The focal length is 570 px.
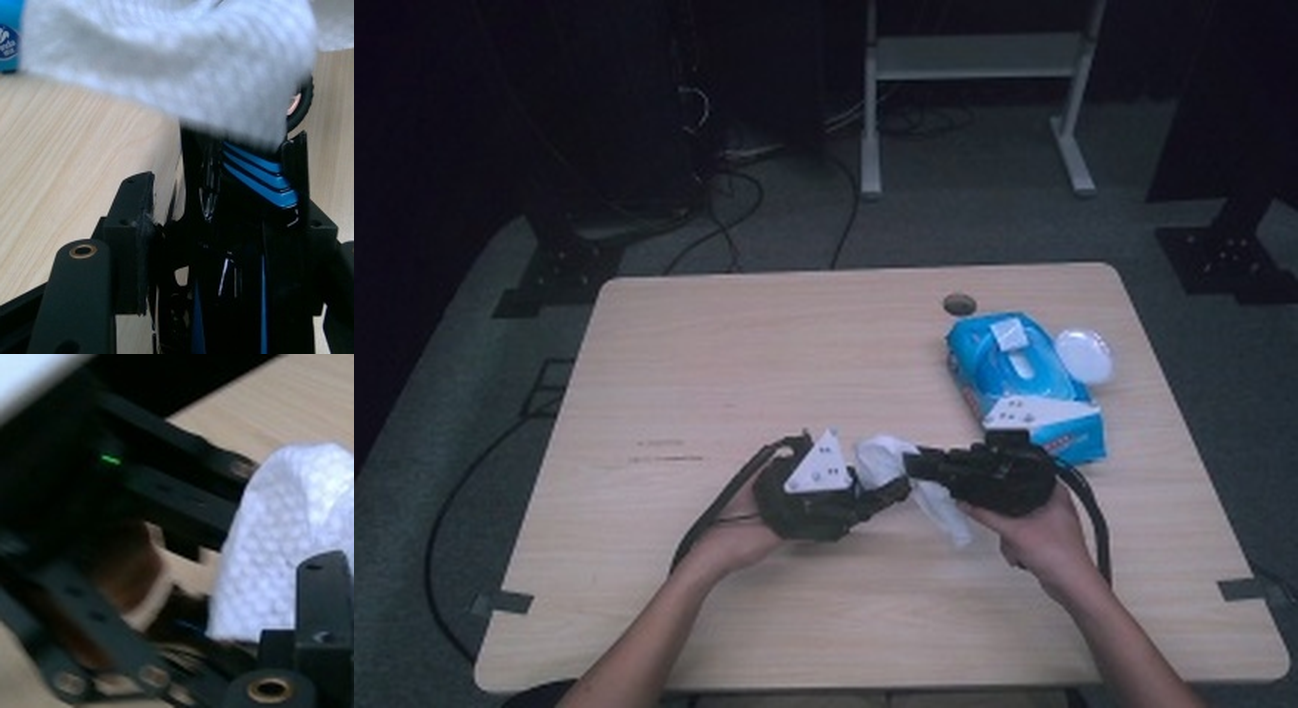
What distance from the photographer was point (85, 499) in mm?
179

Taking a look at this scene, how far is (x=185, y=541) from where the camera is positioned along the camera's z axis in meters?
0.209

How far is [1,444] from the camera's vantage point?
155 millimetres

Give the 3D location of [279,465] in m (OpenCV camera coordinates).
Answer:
(0.023, -0.015, 0.128)

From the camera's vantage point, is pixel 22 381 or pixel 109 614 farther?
pixel 109 614

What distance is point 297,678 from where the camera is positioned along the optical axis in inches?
2.71

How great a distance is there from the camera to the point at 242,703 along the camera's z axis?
0.217 feet

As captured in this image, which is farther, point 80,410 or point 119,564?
point 119,564

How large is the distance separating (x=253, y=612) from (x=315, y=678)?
0.048 meters

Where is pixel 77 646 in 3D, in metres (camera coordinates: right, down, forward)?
(-0.027, 0.033, 0.171)

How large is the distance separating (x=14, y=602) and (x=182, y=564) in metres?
0.198

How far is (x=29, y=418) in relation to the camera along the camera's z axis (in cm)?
15.7

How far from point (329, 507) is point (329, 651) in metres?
0.051

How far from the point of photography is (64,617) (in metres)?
0.173

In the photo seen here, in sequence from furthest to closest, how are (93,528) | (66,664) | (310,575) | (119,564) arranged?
(119,564), (93,528), (66,664), (310,575)

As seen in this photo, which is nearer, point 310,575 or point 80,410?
point 310,575

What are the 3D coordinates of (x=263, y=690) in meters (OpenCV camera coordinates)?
(0.011, 0.020, 0.070)

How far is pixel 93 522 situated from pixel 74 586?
22 mm

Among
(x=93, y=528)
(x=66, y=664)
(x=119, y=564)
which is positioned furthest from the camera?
(x=119, y=564)

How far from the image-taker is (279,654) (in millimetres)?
84

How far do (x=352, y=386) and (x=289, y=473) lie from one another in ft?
1.162

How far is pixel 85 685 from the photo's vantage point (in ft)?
0.529

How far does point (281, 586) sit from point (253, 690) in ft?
0.172
